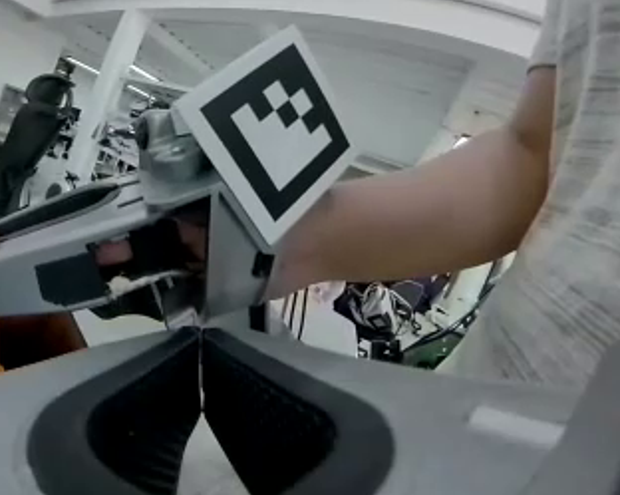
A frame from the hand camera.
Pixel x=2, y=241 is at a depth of 79 mm.
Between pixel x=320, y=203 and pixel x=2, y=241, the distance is 152 mm.
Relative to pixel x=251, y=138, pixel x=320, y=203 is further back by 64 mm.
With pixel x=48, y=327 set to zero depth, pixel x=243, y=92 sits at -59 mm.
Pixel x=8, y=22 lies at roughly 2166 mm from the camera.
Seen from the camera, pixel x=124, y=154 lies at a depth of 2647 mm.
